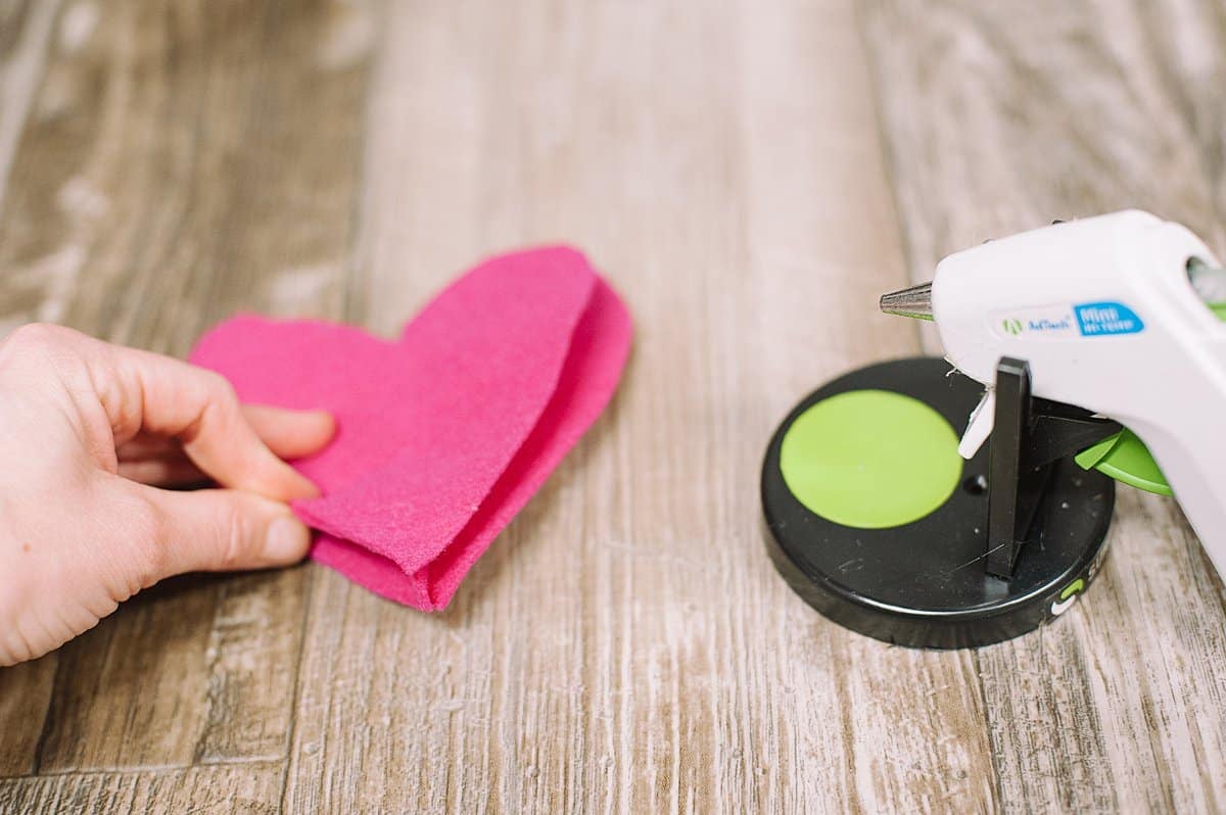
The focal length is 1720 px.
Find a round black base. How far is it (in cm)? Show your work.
Pixel: (940, 543)
Endpoints: (766, 516), (1099, 560)
Apparent span = √((1099 - 766)² + (560 - 516)²) = 336 px
Actual span ≈ 8.6 cm
Depth = focal length · actual span / apparent span = 1720 · 8.6 / 336 = 44.0 cm
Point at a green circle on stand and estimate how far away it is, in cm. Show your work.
Pixel: (870, 459)
Endpoints: (780, 456), (961, 462)
Apparent span = √((961 - 780)² + (462 - 456)²) = 181 px
Actual span ≈ 4.9 cm
Depth = focal length · actual span / apparent span = 1720 · 4.9 / 181 = 46.6 cm
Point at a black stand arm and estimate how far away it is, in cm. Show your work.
Pixel: (1028, 458)
Endpoints: (998, 575), (1028, 364)
Apparent span = √((1028 - 998)² + (575 - 364)²) = 213 px
Actual span ≈ 5.1 cm
Depth = focal length · actual span / apparent span = 1720 · 5.1 / 213 = 41.2 cm
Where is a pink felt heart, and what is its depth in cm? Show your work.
Pixel: (437, 413)
Endpoints: (294, 505), (621, 306)
Apparent span = √((621 - 294)² + (505 - 306)²) = 383 px
Actual span ≈ 11.0 cm
Depth = focal length · actual span / apparent span = 1720 · 11.0 / 383 = 49.4 cm
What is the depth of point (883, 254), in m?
0.535
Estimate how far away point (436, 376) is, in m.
0.501
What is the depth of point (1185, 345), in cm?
37.7
